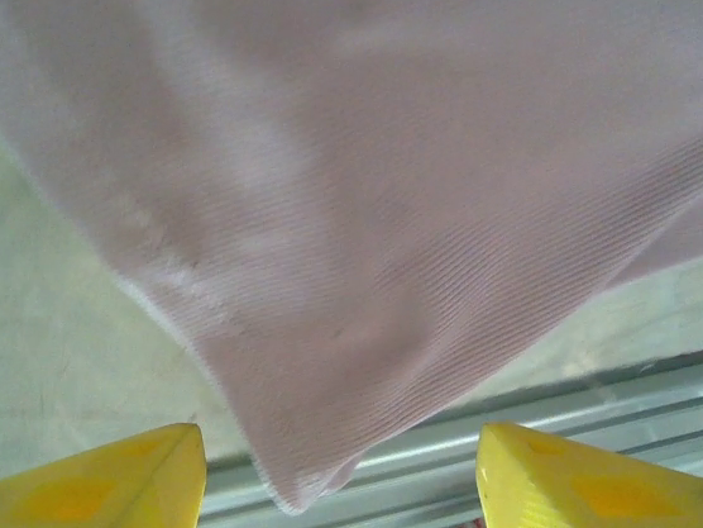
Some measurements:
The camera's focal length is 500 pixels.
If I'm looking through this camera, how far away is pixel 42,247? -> 11.0 cm.
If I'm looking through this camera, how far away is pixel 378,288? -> 14.2 cm.
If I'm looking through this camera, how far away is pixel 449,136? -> 12.0 cm.
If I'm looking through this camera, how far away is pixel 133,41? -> 9.2 cm.
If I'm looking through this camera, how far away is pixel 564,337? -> 17.7 cm.
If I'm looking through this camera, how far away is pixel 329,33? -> 10.0 cm.
